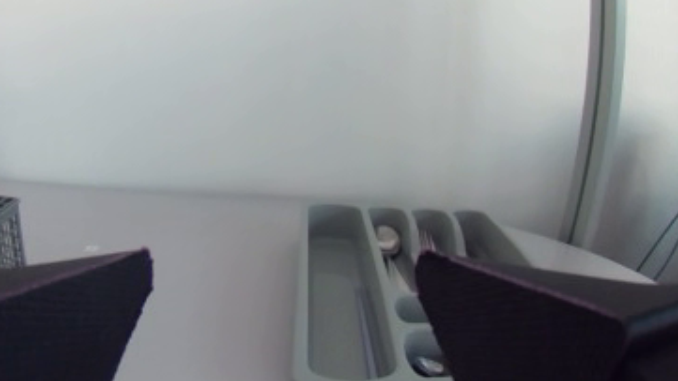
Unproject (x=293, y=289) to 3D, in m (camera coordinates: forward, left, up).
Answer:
(0.488, 0.051, -0.117)

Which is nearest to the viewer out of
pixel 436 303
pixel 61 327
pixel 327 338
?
pixel 61 327

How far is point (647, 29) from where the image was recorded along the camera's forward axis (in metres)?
0.85

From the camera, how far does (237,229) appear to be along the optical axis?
64.6 cm

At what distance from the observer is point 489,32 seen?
31.39 inches

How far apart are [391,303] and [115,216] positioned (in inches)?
18.76

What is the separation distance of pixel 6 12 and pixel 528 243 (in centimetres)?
109.7

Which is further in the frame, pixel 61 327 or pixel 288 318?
pixel 288 318

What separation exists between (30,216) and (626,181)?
4.371 ft

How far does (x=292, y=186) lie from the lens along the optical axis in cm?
82.5

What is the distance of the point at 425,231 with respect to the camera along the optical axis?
2.023 ft

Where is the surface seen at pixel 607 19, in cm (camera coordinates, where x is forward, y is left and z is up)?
(57.5, -46.3, 27.0)

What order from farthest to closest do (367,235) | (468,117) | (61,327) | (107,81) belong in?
(468,117), (107,81), (367,235), (61,327)

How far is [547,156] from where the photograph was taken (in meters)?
0.90

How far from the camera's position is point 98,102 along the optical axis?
0.72 metres

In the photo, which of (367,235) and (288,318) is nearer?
(288,318)

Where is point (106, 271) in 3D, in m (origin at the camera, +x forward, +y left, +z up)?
(0.075, 0.046, -0.017)

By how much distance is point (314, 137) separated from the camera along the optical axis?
0.80m

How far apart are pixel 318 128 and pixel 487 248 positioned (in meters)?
0.39

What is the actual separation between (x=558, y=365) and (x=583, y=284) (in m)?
0.01

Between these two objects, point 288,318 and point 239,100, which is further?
point 239,100

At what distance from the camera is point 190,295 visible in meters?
0.45

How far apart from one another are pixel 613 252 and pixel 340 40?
935 millimetres
